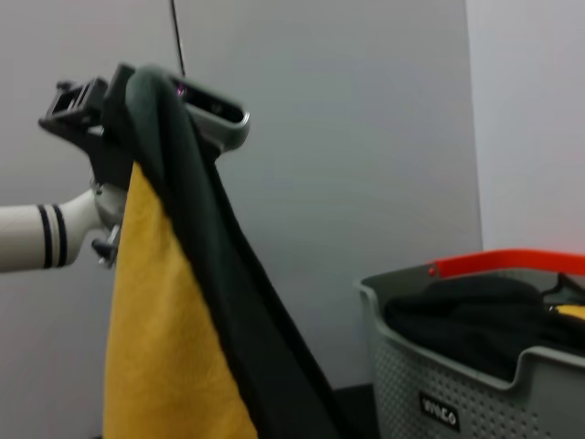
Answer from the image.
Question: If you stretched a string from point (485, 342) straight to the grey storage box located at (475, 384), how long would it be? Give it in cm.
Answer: About 3.4 cm.

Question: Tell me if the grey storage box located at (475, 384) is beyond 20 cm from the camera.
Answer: Yes.

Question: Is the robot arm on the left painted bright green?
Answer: No, the robot arm is white with dark bands.

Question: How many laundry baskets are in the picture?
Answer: There is one laundry basket.

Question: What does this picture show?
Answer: A white robot arm with a dark gripper and a camera holds up a yellow and dark cloth next to a grey basket with a red handle and dark fabric inside, in front of plain pale walls.

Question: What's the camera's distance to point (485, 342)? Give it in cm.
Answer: About 41.5 cm.

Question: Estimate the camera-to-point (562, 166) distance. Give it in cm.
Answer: About 65.9 cm.

